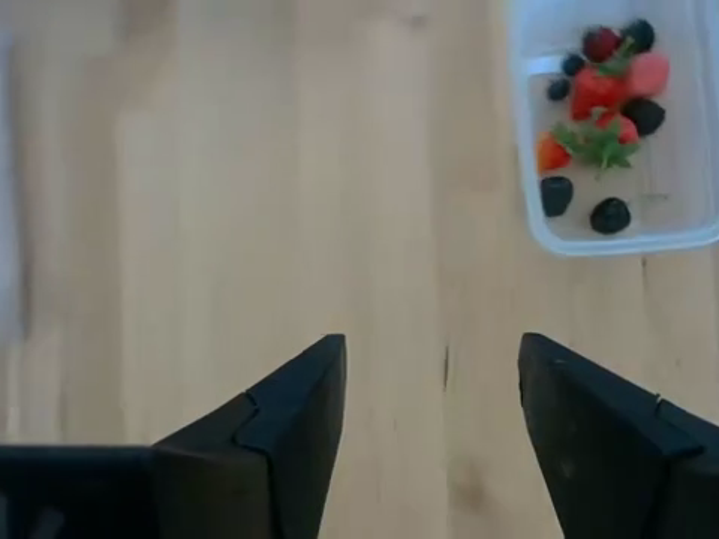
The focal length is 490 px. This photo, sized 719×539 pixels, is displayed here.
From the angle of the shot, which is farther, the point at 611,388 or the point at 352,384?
the point at 352,384

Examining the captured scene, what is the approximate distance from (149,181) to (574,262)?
306 mm

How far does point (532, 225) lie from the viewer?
0.33 m

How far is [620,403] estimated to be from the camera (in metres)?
0.07

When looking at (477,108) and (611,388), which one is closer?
(611,388)

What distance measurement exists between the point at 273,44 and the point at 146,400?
0.27 metres

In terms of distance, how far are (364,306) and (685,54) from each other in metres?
0.28

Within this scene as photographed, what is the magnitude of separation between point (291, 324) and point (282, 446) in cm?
28.1

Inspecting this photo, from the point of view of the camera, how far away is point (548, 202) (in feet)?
1.06

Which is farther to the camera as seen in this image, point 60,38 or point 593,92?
point 60,38

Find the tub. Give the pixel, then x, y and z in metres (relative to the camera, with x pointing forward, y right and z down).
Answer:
(628, 120), at (0.316, 0.180, -0.100)

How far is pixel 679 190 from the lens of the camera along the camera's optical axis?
0.32m

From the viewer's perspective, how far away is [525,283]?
326 millimetres

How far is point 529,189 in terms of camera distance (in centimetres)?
32.4

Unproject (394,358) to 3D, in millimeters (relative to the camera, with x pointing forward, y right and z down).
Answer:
(333, 25, 61)

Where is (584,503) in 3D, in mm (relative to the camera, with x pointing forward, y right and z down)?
(72, 34, 36)

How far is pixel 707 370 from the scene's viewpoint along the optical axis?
311 mm

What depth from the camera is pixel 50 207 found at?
364mm
